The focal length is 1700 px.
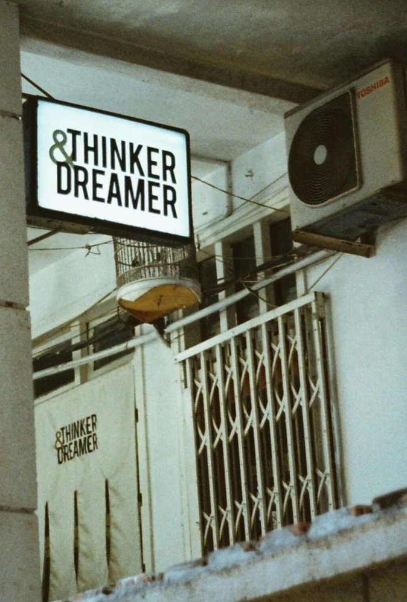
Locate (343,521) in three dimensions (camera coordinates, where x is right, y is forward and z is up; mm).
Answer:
(339, 4208, -535)

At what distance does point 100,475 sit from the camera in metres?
8.96

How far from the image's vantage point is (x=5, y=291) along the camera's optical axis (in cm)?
619

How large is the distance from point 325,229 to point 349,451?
3.29ft

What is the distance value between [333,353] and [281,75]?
1.26 metres

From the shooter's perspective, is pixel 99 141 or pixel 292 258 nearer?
pixel 99 141

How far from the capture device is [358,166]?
22.4 ft

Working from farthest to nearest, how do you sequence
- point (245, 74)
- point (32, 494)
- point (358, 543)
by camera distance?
1. point (245, 74)
2. point (32, 494)
3. point (358, 543)

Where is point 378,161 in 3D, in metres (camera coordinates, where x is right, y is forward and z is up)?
(0.69, 6.76, 0.55)

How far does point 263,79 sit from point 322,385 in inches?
54.2

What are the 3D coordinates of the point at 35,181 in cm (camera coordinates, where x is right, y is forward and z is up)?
(-64, 643, 45)

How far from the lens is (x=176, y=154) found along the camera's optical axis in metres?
7.00

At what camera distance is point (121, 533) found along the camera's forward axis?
28.8ft

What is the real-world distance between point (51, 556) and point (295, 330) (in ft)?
7.48

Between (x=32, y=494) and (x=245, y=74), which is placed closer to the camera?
(x=32, y=494)

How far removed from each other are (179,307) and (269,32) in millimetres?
1415

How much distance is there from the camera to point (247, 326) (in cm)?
805

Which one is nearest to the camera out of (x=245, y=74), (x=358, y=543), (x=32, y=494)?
(x=358, y=543)

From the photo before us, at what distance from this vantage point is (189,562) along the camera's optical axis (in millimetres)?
4674

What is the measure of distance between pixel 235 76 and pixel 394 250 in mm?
1005

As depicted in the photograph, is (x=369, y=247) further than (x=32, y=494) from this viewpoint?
Yes

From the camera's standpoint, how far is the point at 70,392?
9.29m

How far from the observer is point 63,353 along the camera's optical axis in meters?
9.47
